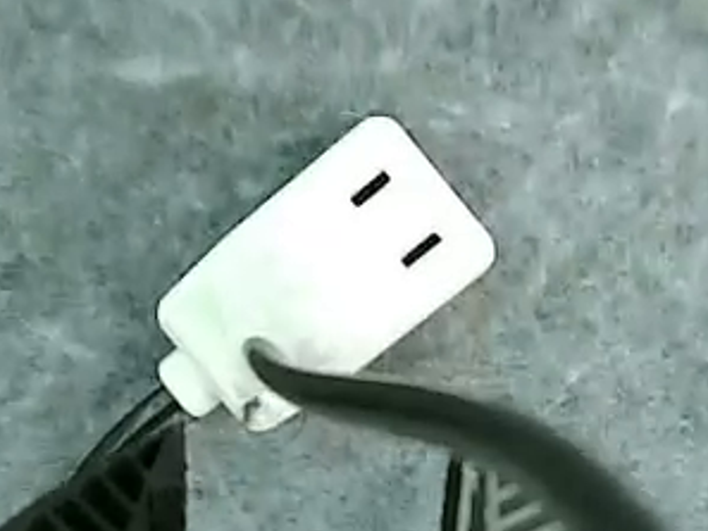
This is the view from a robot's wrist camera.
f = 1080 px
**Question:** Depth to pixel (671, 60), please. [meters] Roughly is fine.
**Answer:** 0.16 metres

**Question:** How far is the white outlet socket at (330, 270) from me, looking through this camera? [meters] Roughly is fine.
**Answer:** 0.16 metres

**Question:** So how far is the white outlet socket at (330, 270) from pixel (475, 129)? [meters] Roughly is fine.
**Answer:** 0.03 metres

